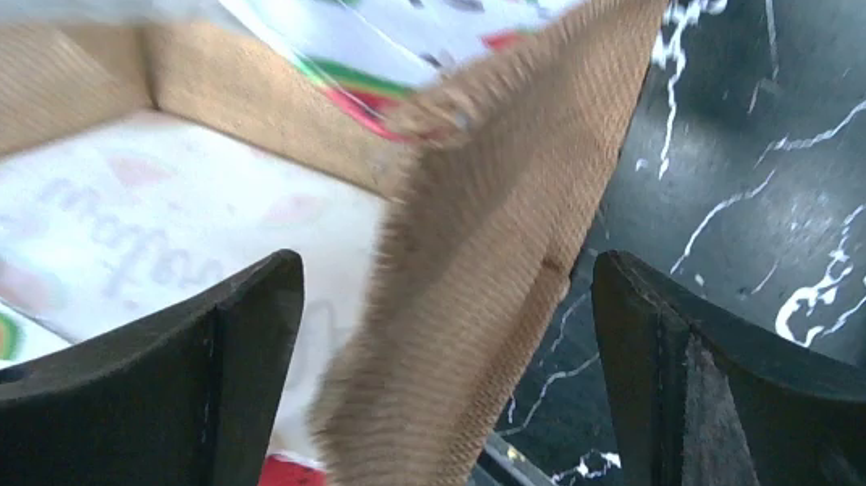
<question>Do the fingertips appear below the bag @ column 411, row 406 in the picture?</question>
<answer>No.</answer>
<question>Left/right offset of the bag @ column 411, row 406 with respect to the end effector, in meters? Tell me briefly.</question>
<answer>0.008 m left or so.</answer>
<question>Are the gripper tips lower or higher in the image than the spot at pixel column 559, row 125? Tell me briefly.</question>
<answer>In the image, the gripper tips appear lower than the spot at pixel column 559, row 125.</answer>
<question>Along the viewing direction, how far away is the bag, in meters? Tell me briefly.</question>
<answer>About 0.140 m.</answer>
